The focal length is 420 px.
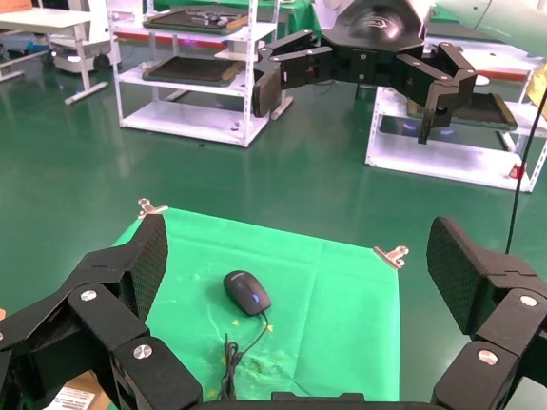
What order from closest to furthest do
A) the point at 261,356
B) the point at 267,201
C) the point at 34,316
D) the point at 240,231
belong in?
the point at 34,316 → the point at 261,356 → the point at 240,231 → the point at 267,201

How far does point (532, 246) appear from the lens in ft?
6.308

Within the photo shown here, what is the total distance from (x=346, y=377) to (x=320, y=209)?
1.541m

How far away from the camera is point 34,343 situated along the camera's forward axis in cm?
9.6

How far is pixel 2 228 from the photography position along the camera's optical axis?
1.926 m

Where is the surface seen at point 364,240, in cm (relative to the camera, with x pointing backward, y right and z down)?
(-196.8, 43.4, 16.7)

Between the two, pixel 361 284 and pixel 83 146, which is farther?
pixel 83 146

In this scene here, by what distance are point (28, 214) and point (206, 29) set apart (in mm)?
1322

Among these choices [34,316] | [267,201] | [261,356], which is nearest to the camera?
[34,316]

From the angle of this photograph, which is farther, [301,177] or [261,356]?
[301,177]

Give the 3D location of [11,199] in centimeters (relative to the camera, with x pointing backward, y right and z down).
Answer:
(-211.6, -134.3, -2.9)

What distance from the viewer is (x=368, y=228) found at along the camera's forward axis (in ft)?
6.691

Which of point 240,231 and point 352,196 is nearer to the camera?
point 240,231

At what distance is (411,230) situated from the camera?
203.3cm

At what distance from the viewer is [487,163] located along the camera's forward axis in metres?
2.550

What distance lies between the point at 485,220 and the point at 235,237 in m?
1.704

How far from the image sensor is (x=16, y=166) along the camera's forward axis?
235.8 cm

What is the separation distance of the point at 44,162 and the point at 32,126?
0.542 meters

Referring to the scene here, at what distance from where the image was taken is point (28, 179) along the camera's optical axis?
2.269 m

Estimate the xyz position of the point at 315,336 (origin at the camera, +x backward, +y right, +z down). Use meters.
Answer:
(-0.691, 0.070, 0.219)

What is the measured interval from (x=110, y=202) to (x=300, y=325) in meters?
1.688

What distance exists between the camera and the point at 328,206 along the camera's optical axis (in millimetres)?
2174

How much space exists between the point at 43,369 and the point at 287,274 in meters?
0.717
